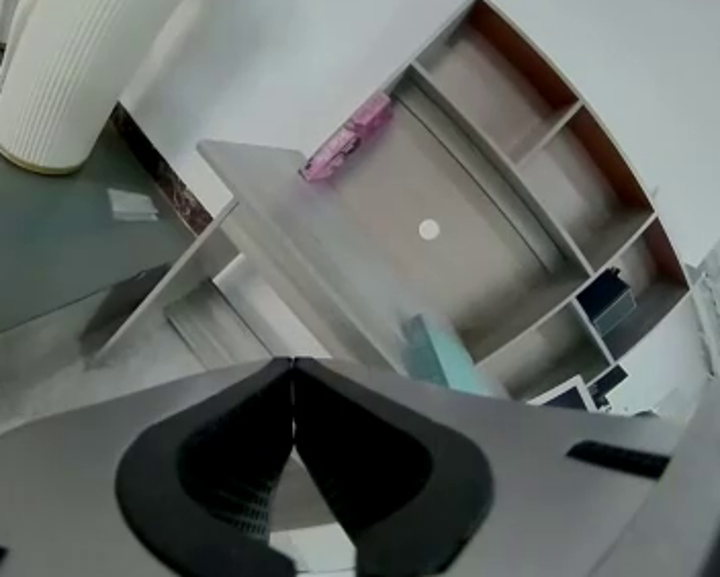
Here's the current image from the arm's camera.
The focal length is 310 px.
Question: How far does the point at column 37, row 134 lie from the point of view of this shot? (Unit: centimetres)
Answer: 38.7 cm

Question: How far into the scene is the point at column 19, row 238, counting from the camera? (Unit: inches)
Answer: 15.0 in

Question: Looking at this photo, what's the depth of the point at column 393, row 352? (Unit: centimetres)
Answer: 44.0 cm

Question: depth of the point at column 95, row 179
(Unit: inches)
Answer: 24.1 in

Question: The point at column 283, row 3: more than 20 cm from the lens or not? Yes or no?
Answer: yes

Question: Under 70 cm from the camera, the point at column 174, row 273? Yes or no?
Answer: yes

